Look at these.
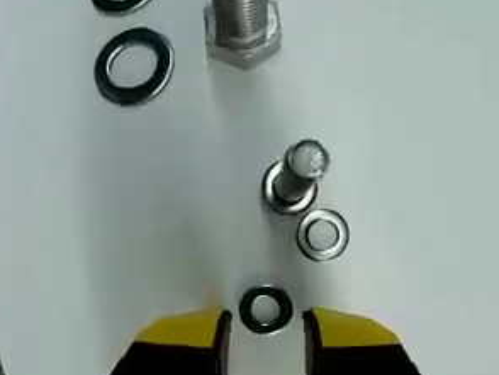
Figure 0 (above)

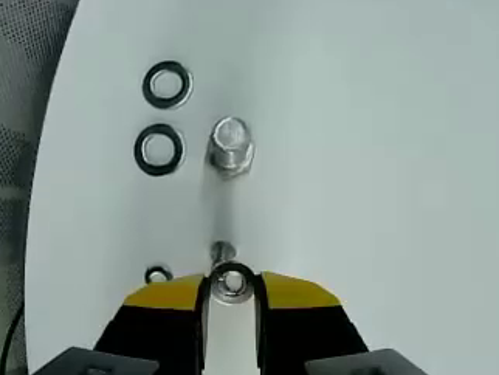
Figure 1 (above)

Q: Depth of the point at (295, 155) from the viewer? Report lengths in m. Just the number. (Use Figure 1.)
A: 0.220
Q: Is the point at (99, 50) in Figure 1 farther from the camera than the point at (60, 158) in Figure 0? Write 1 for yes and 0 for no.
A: 1
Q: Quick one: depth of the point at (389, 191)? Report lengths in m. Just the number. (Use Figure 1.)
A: 0.223
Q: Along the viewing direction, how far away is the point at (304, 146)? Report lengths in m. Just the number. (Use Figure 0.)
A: 0.071
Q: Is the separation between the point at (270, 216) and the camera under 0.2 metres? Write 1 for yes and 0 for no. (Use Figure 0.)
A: 1
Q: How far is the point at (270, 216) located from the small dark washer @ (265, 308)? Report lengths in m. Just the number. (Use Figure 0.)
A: 0.034
